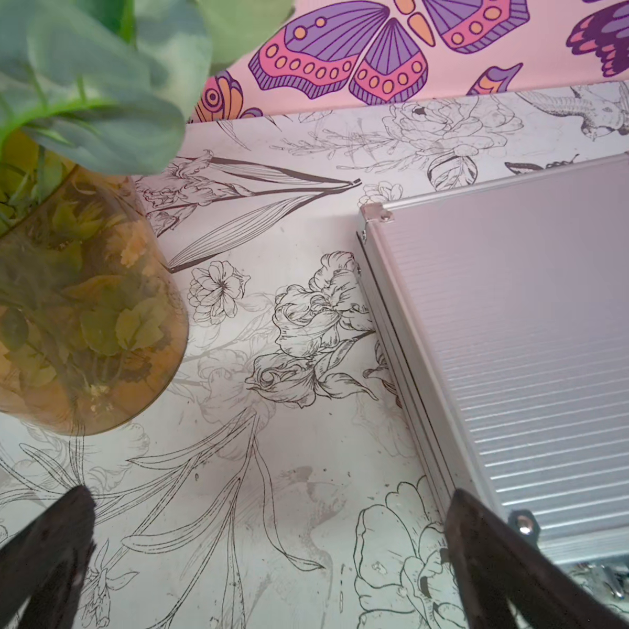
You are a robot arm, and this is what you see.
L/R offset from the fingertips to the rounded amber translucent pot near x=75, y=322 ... 10.4 cm left
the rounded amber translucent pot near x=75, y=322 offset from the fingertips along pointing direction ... 10.2 cm
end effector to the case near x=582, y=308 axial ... 10.9 cm
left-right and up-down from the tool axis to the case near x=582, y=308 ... 17.0 cm right, 0.1 cm up
